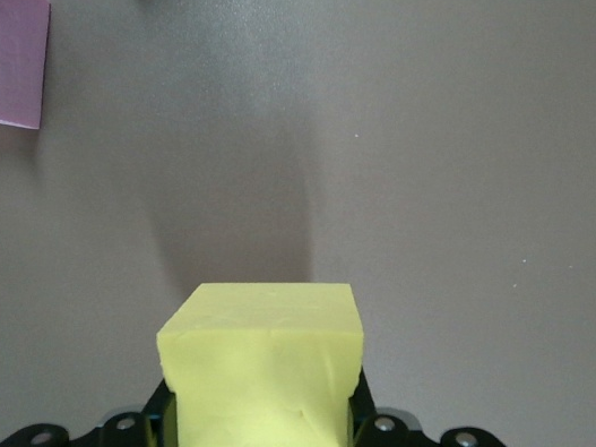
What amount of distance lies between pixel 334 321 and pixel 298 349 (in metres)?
0.01

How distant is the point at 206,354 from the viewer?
128 millimetres

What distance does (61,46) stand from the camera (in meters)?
0.21

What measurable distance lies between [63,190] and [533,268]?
0.26m

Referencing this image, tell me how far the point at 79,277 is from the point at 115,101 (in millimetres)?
92

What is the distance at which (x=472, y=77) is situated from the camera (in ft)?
0.76

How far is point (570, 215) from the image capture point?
246mm

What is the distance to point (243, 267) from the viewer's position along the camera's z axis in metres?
0.23

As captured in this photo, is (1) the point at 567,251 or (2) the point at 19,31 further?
(1) the point at 567,251

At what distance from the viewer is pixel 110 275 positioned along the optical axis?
0.743 feet

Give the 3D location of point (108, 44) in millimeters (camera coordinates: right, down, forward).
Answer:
(-93, -87, 214)

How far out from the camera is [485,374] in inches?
9.95

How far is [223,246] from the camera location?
0.23 meters

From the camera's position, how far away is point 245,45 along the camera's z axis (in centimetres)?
22.0

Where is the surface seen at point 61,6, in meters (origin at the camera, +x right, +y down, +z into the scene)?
(-0.113, -0.104, 0.210)

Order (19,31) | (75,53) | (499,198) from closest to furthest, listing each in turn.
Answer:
(19,31) → (75,53) → (499,198)

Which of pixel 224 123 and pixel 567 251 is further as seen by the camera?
pixel 567 251

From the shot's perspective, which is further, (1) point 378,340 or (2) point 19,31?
(1) point 378,340

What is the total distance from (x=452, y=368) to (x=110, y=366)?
0.19 meters

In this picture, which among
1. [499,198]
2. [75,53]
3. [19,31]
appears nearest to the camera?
[19,31]

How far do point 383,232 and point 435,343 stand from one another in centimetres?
7.2

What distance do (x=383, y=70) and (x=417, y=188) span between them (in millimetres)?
64

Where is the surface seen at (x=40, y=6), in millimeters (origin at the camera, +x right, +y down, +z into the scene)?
(-118, -99, 200)
